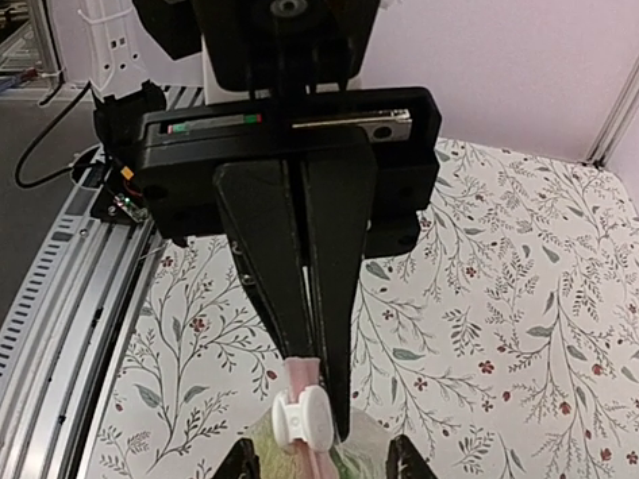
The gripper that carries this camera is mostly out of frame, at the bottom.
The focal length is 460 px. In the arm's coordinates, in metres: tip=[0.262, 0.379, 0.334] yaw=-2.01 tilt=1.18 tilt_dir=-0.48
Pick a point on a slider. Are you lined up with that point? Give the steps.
Slider: pixel (315, 414)
Where the gripper would land if lowered straight down: (321, 454)
Gap right in the picture ≈ -0.002 m
Gap up in the picture ≈ 0.008 m
Picture right, in the arm's axes = (cos(yaw), sin(yaw)) = (cos(-2.01), sin(-2.01)) = (-0.425, -0.905)
Picture up, in the arm's axes = (-sin(yaw), cos(yaw)) = (0.905, -0.425)
Move = gap right * picture right + gap up * picture up = -0.002 * (-0.425, -0.905) + 0.008 * (0.905, -0.425) = (0.008, -0.002) m
Target = tip + move = (0.262, 0.379) + (0.008, -0.002) = (0.270, 0.377) m
Distance to move = sqrt(0.008^2 + (-0.002)^2) = 0.008 m
Lined up (within 0.02 m)? 0.008 < 0.02, so yes
